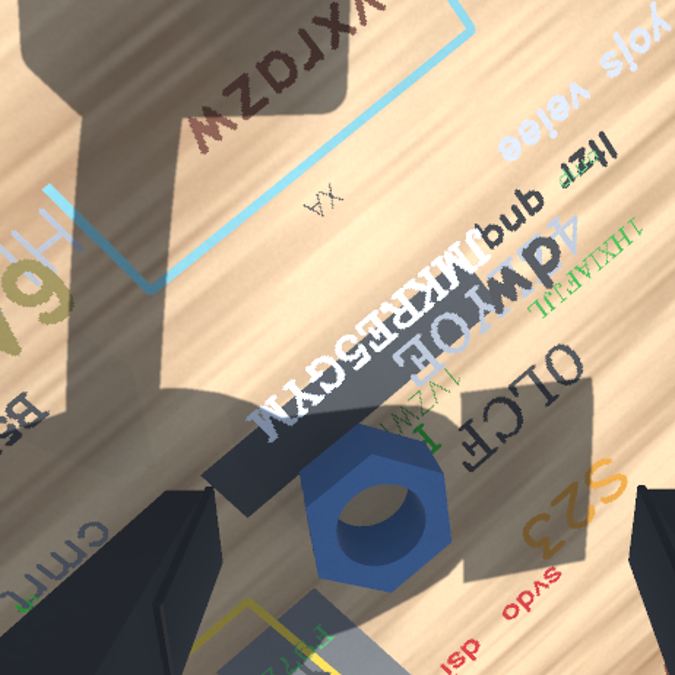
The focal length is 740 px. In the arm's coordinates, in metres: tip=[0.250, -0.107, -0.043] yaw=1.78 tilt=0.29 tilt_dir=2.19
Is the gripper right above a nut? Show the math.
Nut: at (390, 538)
Where the gripper would land: (399, 466)
Gap right in the picture ≈ -0.003 m
Gap up in the picture ≈ -0.012 m
Picture right, in the arm's axes = (cos(yaw), sin(yaw)) = (cos(1.78), sin(1.78)) = (-0.208, 0.978)
Picture up, in the arm's axes = (-sin(yaw), cos(yaw)) = (-0.978, -0.208)
Move = gap right × picture right + gap up × picture up = -0.003 × (-0.208, 0.978) + (-0.012) × (-0.978, -0.208) = (0.012, 0.000) m
Target = tip + move = (0.250, -0.107) + (0.012, 0.000) = (0.262, -0.107) m
Length of the move = √(0.012² + 0.000²) = 0.012 m
Lined up (within 0.02 m)? 0.012 < 0.02, so yes
